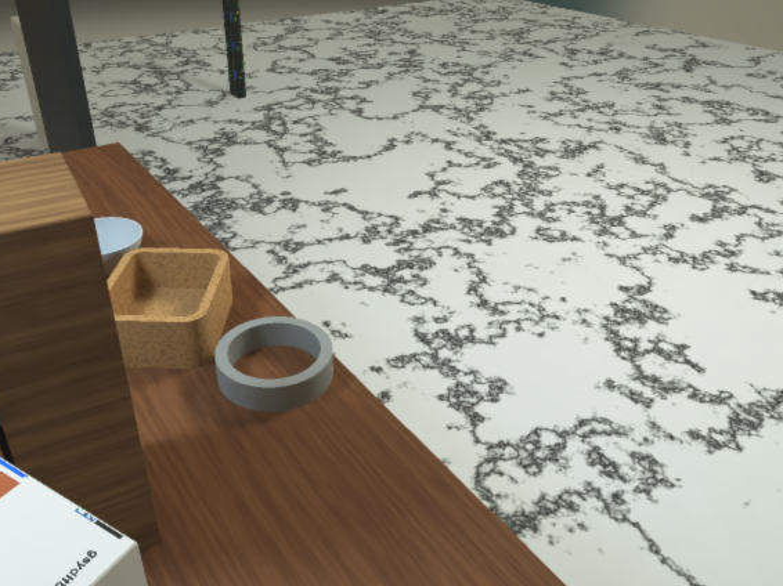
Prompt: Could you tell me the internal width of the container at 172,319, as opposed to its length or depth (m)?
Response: 0.083 m

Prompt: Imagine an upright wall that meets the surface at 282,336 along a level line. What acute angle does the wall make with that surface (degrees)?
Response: 0 deg

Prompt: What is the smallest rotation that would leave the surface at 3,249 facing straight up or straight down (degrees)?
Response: 90 deg

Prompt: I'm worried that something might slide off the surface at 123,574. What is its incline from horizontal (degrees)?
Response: 90 deg

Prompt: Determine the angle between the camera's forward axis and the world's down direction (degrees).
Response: 58 deg

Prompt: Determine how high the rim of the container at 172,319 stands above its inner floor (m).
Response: 0.040 m

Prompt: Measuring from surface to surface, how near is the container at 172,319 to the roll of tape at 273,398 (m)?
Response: 0.011 m

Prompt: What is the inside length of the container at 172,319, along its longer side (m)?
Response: 0.106 m

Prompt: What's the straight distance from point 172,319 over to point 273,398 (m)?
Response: 0.107 m

